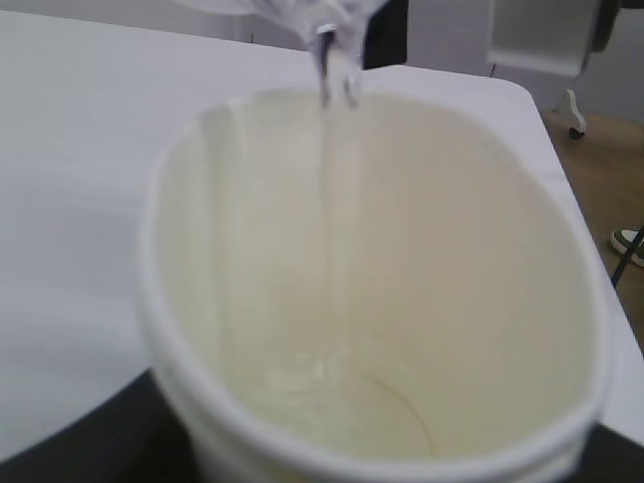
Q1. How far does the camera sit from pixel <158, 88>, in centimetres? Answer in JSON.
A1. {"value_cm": 40.5}

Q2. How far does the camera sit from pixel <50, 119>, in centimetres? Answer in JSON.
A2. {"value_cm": 35.4}

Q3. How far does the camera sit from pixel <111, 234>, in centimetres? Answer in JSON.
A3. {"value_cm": 27.3}

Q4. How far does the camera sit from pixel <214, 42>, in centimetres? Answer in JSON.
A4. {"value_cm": 48.7}

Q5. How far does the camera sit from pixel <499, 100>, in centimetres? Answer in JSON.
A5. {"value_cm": 44.1}

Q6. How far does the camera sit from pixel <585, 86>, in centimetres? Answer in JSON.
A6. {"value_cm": 176.1}

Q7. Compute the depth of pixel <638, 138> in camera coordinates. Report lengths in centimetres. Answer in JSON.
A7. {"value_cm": 180.0}

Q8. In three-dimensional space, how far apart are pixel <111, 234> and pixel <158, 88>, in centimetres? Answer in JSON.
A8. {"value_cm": 17.7}

